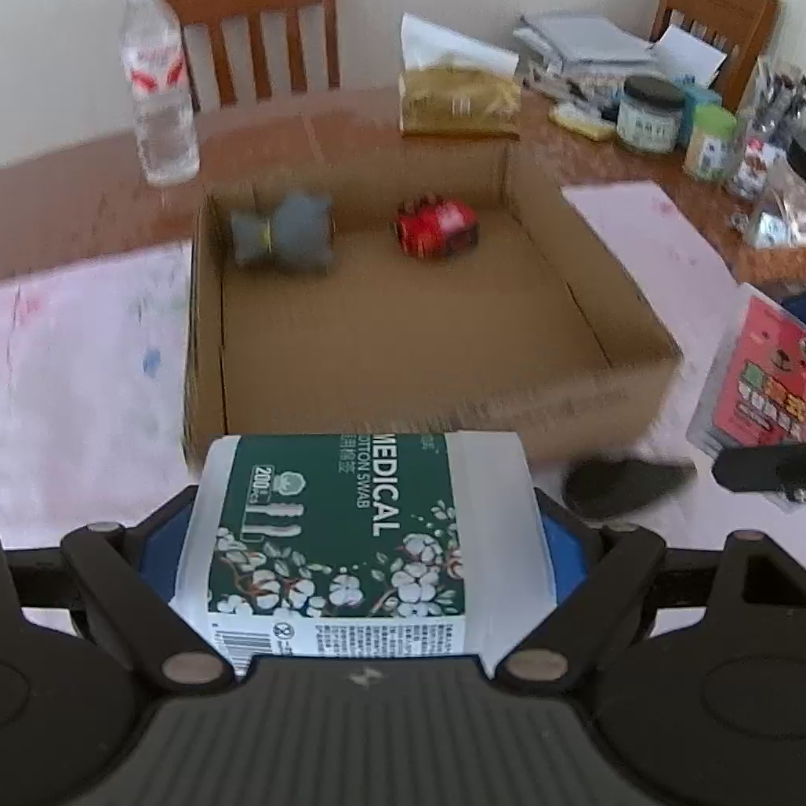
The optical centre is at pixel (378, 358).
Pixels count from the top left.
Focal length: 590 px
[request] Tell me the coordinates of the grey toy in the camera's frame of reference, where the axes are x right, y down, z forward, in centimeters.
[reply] -5.4, -8.7, 39.6
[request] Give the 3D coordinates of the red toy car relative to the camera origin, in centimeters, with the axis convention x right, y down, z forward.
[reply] 5.3, -9.3, 41.0
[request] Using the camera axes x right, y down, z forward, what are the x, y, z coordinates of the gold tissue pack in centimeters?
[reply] 9.8, -26.6, 56.4
